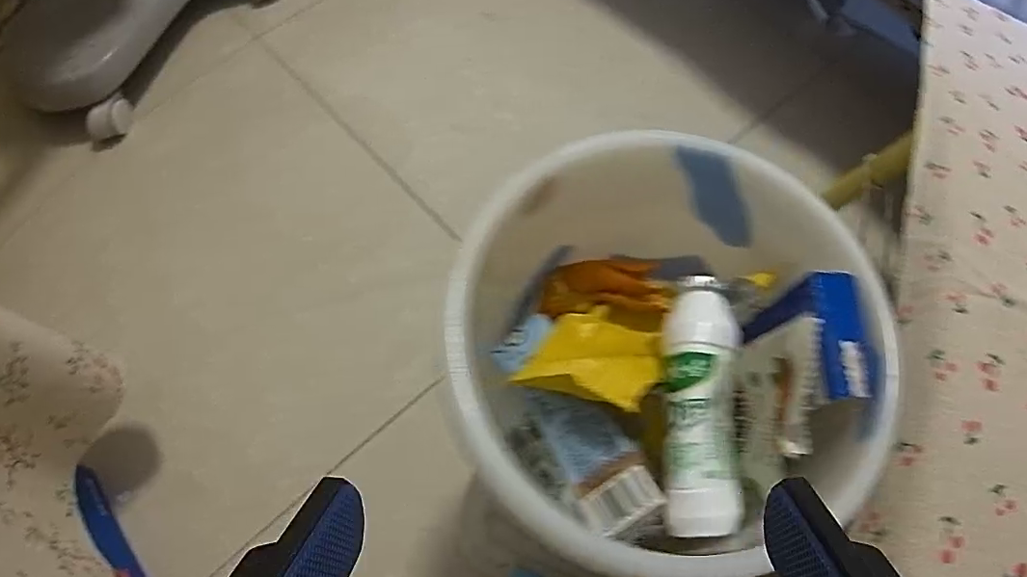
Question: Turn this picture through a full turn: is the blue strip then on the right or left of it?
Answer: left

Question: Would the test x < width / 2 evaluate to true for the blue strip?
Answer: yes

